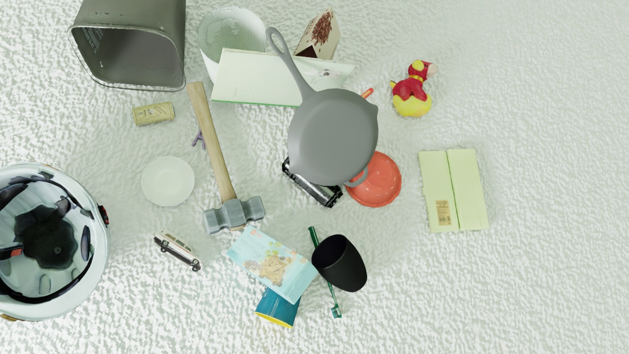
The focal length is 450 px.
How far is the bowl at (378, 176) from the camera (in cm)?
96.5
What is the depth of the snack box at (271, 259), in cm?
83.6
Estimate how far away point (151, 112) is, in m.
0.919
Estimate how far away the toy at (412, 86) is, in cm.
103.4
